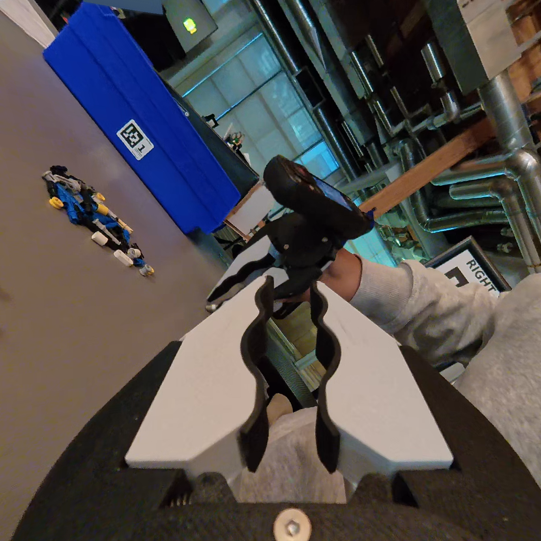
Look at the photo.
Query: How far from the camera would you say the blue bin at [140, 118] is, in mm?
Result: 461 mm.
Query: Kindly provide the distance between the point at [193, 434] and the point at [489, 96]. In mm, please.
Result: 3088 mm.
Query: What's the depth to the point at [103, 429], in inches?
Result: 2.7 in.
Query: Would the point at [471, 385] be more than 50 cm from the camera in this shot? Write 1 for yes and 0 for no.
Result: 0
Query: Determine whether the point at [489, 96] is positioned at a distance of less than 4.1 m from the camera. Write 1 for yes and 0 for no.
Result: 1
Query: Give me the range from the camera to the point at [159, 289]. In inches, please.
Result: 11.7 in.
